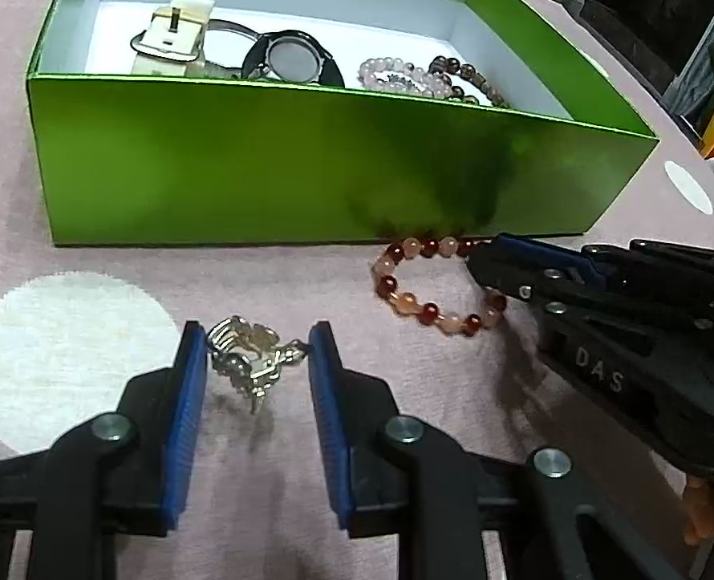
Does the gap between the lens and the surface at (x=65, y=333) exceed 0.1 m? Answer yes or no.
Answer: yes
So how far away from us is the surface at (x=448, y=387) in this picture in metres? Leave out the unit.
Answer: 0.179
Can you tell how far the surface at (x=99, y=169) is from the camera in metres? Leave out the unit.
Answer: 0.129
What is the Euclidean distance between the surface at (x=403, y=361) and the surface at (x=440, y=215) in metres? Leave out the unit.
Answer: 0.063
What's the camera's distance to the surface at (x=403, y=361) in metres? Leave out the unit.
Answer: 0.179
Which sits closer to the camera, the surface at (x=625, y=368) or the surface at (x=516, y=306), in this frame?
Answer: surface at (x=625, y=368)
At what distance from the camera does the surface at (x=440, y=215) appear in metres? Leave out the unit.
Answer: 0.202
